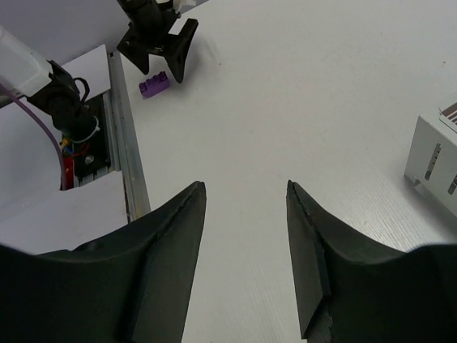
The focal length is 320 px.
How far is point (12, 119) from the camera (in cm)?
75.5
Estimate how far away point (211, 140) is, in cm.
55.5
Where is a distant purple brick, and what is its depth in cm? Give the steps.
Pixel: (154, 84)
Edges: (140, 92), (168, 78)
Span in the image = sqrt((168 - 140)**2 + (92 - 78)**2) = 31 px
True span ~ 6.4 cm
Depth = focal length * true span / span in the image = 320 * 6.4 / 31 = 66.1 cm
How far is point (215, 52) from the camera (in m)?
0.68
